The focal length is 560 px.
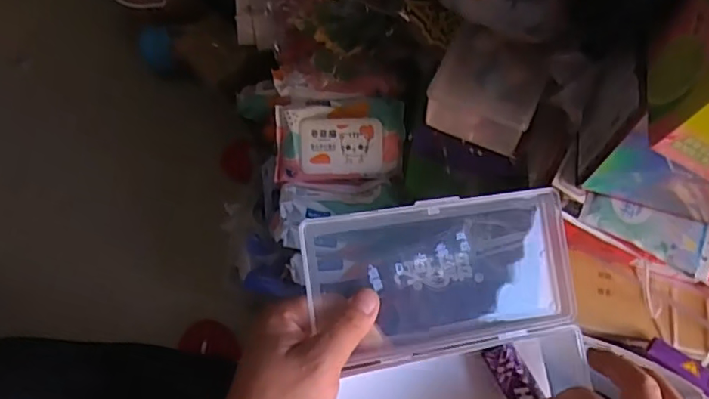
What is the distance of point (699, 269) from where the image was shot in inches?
17.66

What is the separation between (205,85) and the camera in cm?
86.6

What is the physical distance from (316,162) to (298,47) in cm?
14.2

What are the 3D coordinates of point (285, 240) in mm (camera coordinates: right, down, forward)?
(-79, 47, 642)

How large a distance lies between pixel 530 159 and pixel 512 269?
0.368 ft

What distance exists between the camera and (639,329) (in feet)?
1.576

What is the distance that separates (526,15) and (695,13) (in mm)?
122

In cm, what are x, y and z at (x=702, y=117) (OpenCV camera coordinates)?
(18.5, -4.4, 29.8)

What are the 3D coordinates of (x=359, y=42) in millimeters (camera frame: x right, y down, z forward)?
(6, -187, 669)

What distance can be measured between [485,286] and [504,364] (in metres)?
0.175

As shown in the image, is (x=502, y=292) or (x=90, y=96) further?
(x=90, y=96)

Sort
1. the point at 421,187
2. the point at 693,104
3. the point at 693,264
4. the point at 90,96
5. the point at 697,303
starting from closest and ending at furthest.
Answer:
1. the point at 693,104
2. the point at 693,264
3. the point at 697,303
4. the point at 421,187
5. the point at 90,96

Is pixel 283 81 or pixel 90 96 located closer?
pixel 283 81

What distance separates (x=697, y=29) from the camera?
32.5 centimetres

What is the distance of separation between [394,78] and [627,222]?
0.322 meters

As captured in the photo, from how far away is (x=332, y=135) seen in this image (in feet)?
2.114

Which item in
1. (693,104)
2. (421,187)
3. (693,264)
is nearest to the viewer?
(693,104)

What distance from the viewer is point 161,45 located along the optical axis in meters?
0.929

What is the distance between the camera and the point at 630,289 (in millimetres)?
495

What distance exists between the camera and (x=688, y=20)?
336 mm

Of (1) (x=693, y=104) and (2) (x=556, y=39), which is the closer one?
(1) (x=693, y=104)

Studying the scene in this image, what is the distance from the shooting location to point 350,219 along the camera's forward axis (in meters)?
0.346
